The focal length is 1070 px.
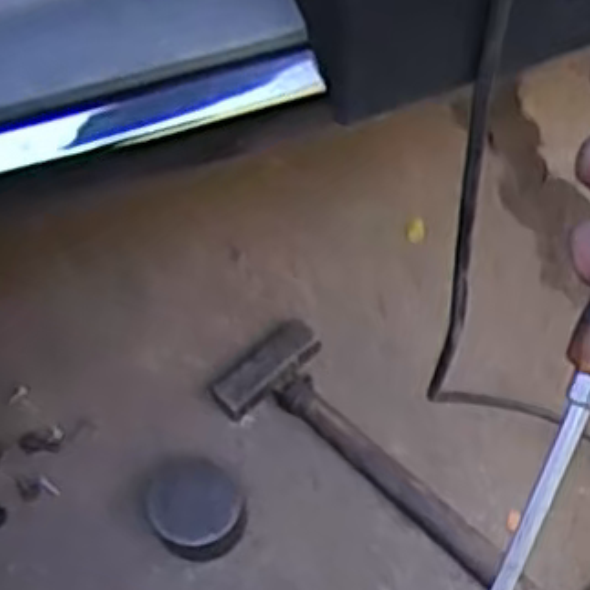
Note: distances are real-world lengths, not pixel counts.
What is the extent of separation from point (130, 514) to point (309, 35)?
1.433ft

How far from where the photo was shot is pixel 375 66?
319 millimetres

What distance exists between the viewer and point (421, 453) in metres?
0.728

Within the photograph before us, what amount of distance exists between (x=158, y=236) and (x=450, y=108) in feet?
0.803

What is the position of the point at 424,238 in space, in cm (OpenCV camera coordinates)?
(9.6, -4.2, 79.5)

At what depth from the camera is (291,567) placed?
2.239 ft

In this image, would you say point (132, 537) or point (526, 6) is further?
point (132, 537)

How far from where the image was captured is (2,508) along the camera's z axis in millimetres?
716

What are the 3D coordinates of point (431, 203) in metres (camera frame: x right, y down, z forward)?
(0.103, -0.068, 0.805)

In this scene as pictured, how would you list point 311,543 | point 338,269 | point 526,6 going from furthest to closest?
point 338,269 > point 311,543 > point 526,6

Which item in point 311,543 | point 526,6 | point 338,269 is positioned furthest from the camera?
point 338,269

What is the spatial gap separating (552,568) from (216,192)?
1.210 ft

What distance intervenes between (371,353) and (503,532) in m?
0.162

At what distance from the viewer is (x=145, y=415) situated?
29.34 inches

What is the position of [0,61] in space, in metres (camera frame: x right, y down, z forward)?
(-0.085, -0.067, 0.327)

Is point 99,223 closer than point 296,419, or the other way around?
point 296,419

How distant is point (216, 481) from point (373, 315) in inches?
7.27

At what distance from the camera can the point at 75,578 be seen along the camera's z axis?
0.680m

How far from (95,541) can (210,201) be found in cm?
26.8

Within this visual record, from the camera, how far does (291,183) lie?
2.678 ft

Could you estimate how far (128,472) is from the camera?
2.301 ft

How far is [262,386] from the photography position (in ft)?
2.407
